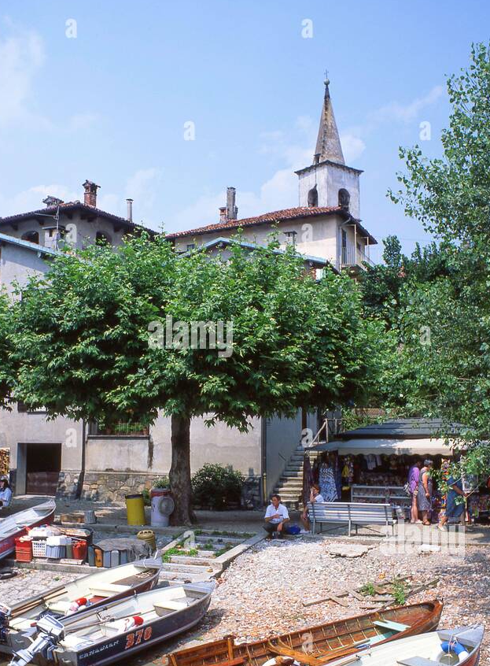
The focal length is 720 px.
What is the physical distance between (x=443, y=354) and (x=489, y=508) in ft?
26.7

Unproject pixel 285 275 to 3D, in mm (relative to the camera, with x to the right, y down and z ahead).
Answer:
(1127, -1583, 20577)

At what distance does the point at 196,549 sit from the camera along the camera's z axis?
17934 mm

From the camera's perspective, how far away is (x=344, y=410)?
26073 mm

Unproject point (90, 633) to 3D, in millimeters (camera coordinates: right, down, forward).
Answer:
(-2817, 5499, 12834)

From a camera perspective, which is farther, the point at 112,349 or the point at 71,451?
the point at 71,451

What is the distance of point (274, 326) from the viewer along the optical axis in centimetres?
1868

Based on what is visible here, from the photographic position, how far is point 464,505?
63.4ft

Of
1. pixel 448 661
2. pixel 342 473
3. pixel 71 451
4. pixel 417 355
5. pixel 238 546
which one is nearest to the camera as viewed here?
pixel 448 661

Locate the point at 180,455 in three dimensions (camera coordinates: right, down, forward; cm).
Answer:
(-189, 359, 2098)

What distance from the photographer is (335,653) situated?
1120 centimetres

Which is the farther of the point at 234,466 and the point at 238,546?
the point at 234,466

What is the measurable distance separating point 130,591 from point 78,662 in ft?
9.24

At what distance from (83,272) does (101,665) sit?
37.2 feet

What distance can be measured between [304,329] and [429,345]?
6.15 m

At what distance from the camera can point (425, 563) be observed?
647 inches

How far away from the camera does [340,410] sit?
28315 millimetres

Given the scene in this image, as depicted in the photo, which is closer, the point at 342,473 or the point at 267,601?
the point at 267,601

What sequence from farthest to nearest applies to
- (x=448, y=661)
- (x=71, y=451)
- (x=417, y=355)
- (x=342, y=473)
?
1. (x=71, y=451)
2. (x=342, y=473)
3. (x=417, y=355)
4. (x=448, y=661)

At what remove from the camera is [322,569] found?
16500 millimetres

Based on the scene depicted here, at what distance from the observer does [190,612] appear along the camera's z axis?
13.6 meters

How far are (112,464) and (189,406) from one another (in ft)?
30.9

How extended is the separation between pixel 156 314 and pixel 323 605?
8883 millimetres
